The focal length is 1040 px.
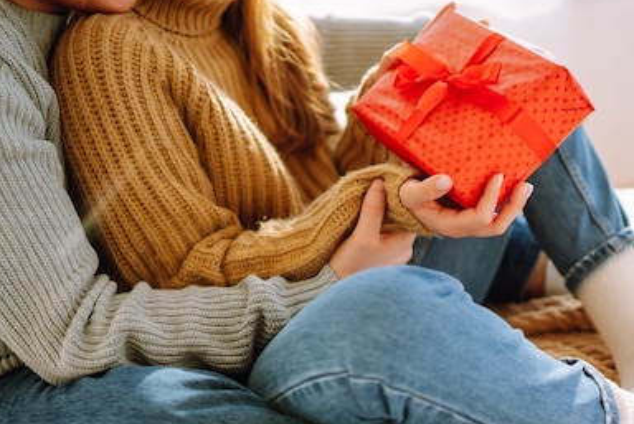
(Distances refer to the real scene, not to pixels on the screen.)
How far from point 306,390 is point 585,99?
1.36ft

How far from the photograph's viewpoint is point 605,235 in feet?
4.08

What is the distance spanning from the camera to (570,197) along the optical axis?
1.25 meters

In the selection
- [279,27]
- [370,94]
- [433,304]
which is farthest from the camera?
[279,27]

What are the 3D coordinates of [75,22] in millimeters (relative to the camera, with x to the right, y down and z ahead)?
(-260, -204, 1137)

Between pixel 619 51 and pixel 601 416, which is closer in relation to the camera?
pixel 601 416

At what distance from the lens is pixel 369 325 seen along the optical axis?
35.8 inches

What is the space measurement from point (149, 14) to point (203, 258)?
0.30 metres

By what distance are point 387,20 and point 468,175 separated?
21.5 inches

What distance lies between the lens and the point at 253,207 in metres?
1.19

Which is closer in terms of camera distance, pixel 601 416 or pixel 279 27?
pixel 601 416

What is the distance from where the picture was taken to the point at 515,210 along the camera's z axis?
3.57 feet

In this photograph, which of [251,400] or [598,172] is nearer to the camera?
[251,400]

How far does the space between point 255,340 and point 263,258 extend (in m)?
0.09

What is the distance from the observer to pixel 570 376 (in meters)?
0.98

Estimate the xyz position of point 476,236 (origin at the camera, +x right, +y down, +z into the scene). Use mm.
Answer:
(186, 29, 1201)

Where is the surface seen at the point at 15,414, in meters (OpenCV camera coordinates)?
(-0.29, 0.19, 1.01)

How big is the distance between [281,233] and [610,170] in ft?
4.86

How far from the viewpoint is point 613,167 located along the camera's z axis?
2389mm

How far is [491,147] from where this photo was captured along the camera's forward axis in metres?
1.05

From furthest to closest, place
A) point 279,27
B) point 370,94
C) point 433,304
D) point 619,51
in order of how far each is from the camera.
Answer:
point 619,51 → point 279,27 → point 370,94 → point 433,304

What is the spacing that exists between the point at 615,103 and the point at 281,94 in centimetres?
131

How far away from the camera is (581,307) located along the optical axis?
144cm
